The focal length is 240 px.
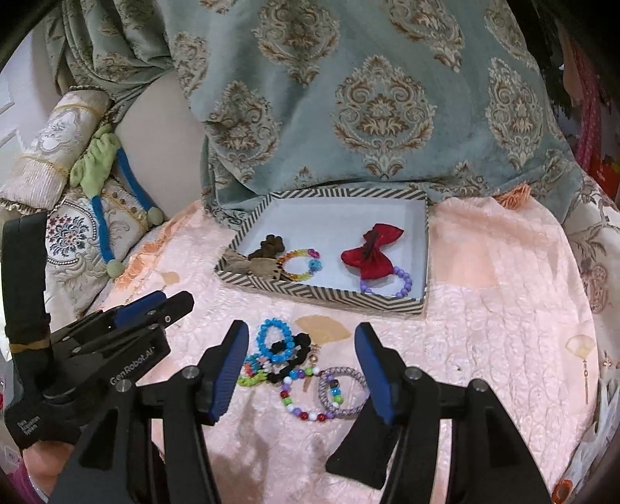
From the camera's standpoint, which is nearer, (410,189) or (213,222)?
(410,189)

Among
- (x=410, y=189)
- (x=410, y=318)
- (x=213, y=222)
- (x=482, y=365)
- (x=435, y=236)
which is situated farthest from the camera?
(x=213, y=222)

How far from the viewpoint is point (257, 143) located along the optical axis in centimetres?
49.6

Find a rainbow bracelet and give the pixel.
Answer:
[298, 254]

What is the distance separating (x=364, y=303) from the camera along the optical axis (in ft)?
0.944

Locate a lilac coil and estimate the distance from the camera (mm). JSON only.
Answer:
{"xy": [343, 392], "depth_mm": 226}

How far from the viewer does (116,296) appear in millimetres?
508

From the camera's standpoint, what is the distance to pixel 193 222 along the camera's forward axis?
0.623 meters

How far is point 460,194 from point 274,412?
0.445m

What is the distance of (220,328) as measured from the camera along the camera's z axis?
1.105ft

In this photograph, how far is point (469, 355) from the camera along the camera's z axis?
203 mm

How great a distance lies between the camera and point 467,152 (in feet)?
1.101

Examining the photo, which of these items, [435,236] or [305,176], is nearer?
[435,236]

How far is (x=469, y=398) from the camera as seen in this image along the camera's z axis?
0.055m

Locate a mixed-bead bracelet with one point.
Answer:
(305,411)

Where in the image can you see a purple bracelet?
(407, 280)

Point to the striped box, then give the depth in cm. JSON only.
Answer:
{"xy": [321, 292], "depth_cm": 30.6}

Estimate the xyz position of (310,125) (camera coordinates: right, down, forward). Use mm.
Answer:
(22, -292, 438)

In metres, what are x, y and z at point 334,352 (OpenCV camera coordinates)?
(0.041, 0.104, 0.266)

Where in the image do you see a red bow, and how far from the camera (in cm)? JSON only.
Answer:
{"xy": [371, 252], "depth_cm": 33.1}

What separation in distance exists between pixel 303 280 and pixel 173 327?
0.229 meters

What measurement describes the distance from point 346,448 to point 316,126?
1.720 ft

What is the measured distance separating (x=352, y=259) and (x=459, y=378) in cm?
21.9
